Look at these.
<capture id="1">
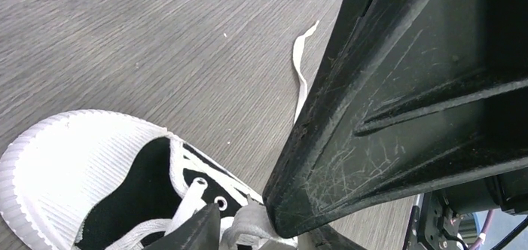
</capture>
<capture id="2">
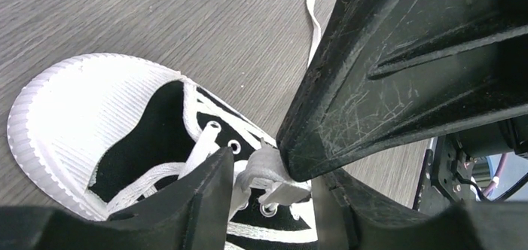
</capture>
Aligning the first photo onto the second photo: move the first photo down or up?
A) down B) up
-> B
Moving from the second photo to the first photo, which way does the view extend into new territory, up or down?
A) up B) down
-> A
